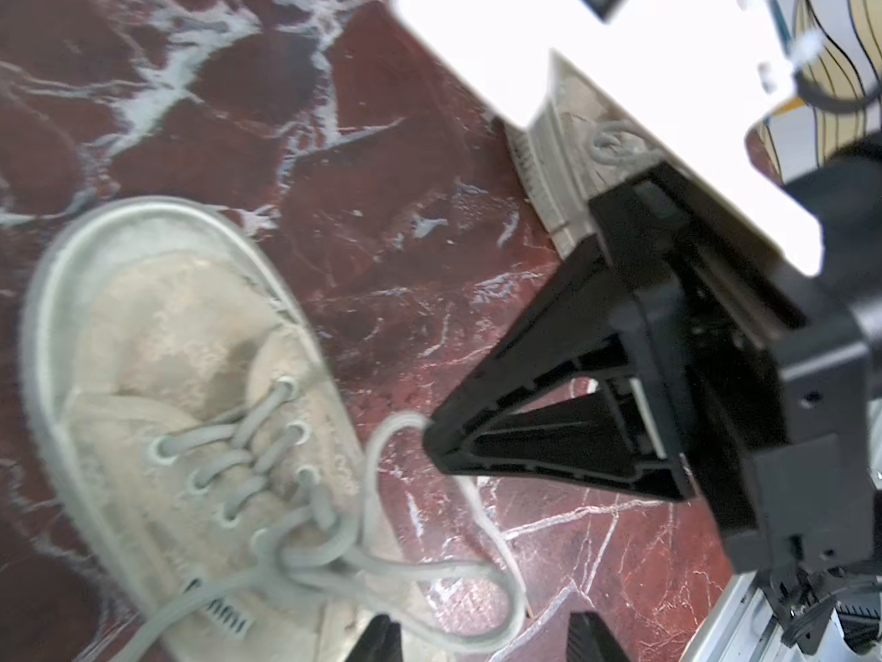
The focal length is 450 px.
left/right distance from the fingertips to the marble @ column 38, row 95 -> About 18.9 cm to the left, I think.
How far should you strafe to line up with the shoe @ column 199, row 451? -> Maybe 9.3 cm to the left.
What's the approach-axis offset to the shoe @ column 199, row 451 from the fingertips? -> About 6.0 cm, forward only.
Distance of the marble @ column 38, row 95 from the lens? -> That's 19.2 cm.
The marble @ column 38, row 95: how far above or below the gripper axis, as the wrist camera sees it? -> Nudge it 10.1 cm up.
